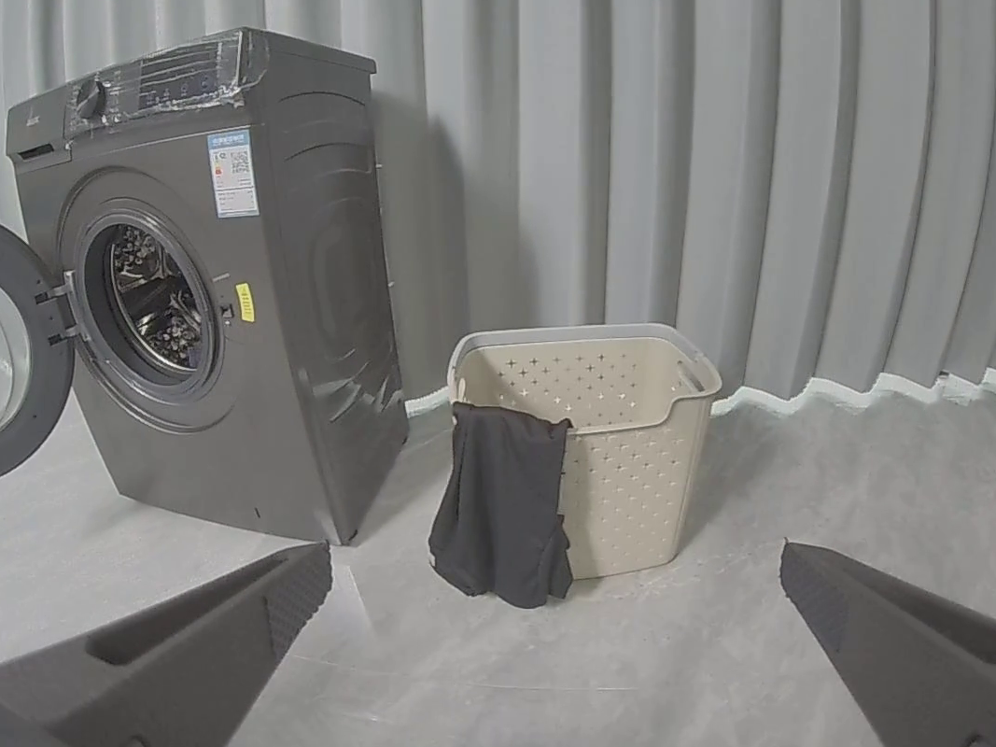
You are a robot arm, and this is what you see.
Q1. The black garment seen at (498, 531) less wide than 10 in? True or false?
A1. True.

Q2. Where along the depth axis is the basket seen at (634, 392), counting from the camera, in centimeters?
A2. 89.1

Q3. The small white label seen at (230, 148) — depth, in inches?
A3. 21.1

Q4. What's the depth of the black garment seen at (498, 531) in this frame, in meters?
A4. 0.616

